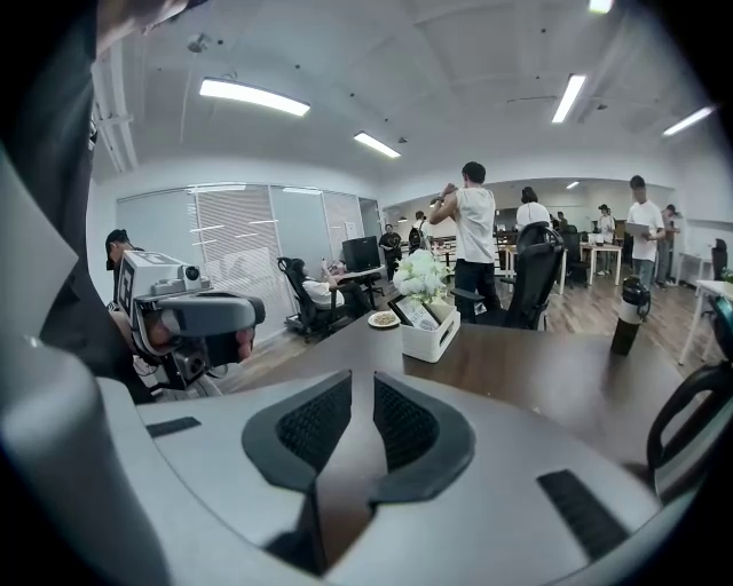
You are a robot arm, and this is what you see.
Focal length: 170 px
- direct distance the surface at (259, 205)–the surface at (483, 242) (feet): 9.8
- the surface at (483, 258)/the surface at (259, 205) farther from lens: surface at (259, 205)
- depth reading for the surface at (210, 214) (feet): 6.0
